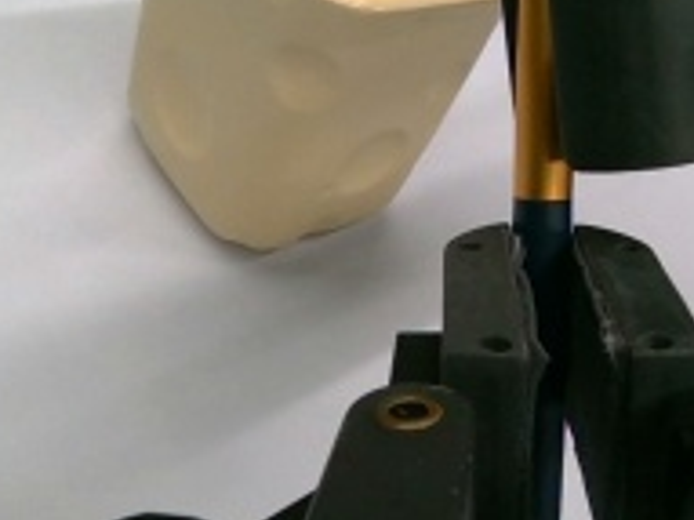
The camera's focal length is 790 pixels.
<question>Let me check the distance from the surface at <575, 140> to the surface at <510, 372>.</question>
<answer>I get 0.033 metres.</answer>
<question>What depth would a depth sensor at the camera report for the surface at <597, 372>?</question>
<answer>0.084 metres.</answer>
<question>Guess how far the surface at <539, 1> is from the lens.</question>
<answer>About 0.088 metres from the camera.</answer>
<question>How far into the scene is the surface at <575, 140>, counting from the camera?</question>
<answer>About 0.093 metres from the camera.</answer>
<question>Can you tell how far the surface at <539, 56> is from the camera?</question>
<answer>Depth: 0.089 metres.</answer>
<question>distance camera the surface at <103, 405></question>
<answer>Estimated at 0.236 metres.</answer>
<question>How far would I have to move to get from the surface at <227, 256> to the surface at <103, 405> in a straight line?</question>
<answer>~0.068 metres</answer>
<question>Determine whether the surface at <510, 372> is located at a distance greater than 0.15 metres from the camera. Return a boolean.</question>
<answer>false</answer>
